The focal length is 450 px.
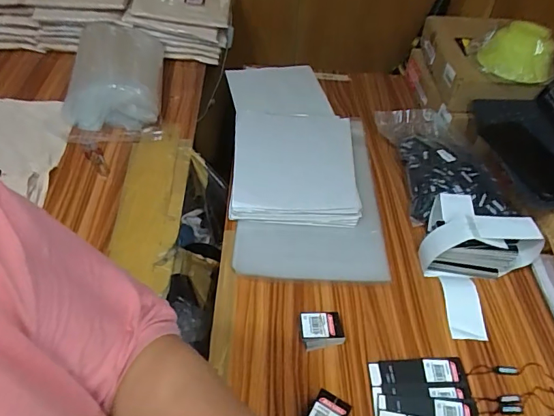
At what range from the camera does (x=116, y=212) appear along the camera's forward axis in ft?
2.356

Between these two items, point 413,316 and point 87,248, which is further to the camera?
point 413,316

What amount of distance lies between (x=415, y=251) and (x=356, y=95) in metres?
0.532

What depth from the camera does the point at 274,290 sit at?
63.3cm

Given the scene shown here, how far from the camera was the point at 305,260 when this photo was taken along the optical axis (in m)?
0.714

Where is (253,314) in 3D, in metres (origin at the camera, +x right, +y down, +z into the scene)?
(-0.033, 0.146, 0.621)

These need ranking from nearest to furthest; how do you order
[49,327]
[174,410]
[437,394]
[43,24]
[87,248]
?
[49,327] < [174,410] < [87,248] < [437,394] < [43,24]

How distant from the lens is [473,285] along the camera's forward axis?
2.158ft

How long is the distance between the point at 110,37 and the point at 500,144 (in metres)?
0.812

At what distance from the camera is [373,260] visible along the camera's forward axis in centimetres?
69.6

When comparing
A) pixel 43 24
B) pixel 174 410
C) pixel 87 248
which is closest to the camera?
pixel 174 410

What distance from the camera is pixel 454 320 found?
62.3 centimetres

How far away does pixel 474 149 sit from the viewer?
2.927ft

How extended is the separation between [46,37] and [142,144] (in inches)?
16.52

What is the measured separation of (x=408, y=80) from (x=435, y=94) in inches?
4.95

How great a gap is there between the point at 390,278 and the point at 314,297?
12.9 centimetres

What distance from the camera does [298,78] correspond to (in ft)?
3.425

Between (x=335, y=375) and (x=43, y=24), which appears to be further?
(x=43, y=24)

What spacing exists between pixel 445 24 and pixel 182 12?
0.576 meters

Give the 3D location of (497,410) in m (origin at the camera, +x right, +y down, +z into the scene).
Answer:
(0.266, 0.244, 0.539)

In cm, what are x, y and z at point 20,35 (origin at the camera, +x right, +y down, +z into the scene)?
(-58.2, -39.1, 103.2)

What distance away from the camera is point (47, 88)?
3.497 ft

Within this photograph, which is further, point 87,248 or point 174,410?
point 87,248
